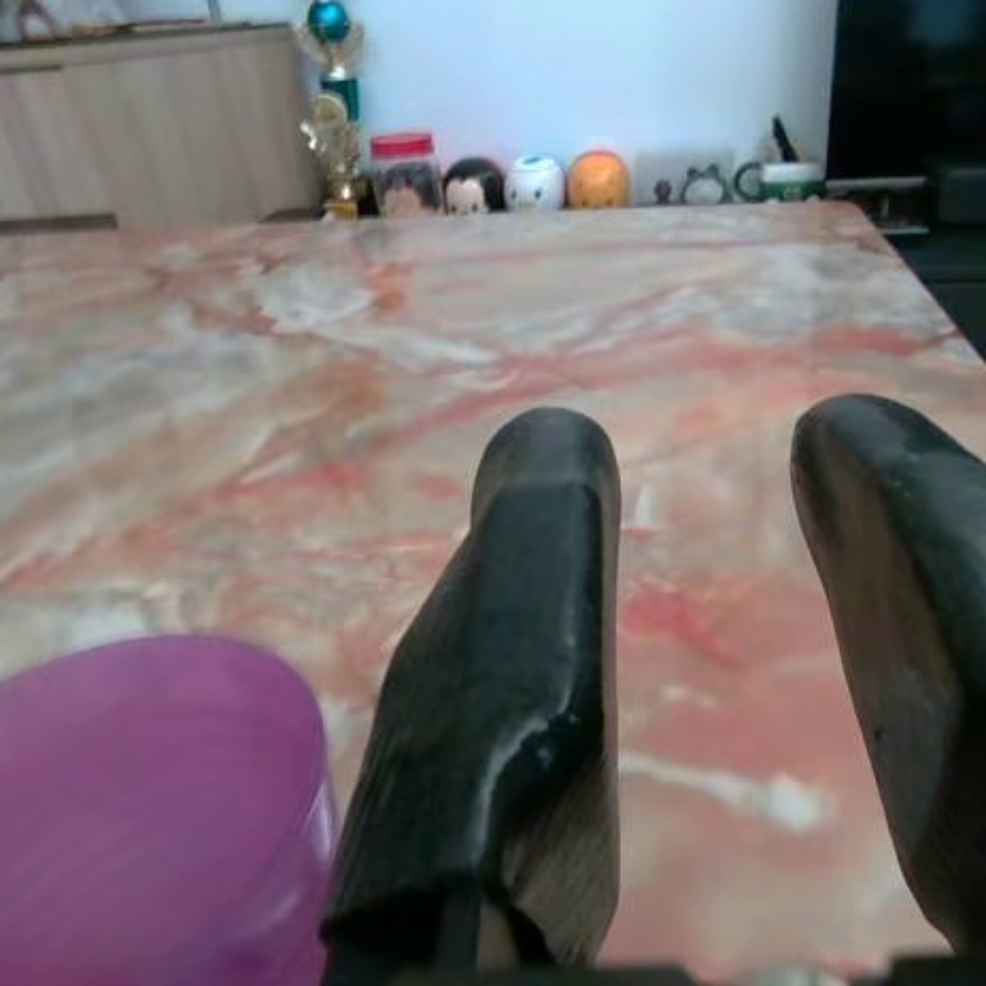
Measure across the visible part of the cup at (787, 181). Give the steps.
Physical size ≈ 13.3 cm
Endpoints: (734, 181), (823, 181)
Size in the image = 823 - 734 = 89 px
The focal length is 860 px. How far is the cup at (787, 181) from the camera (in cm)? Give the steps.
Distance = focal length · physical size / size in the image = 860 · 13.3 / 89 = 128.5 cm
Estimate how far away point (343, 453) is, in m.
0.37
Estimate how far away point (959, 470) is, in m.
0.07
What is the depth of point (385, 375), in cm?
44.4
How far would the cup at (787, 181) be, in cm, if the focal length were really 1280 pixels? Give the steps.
Distance = focal length · physical size / size in the image = 1280 · 13.3 / 89 = 191.3 cm
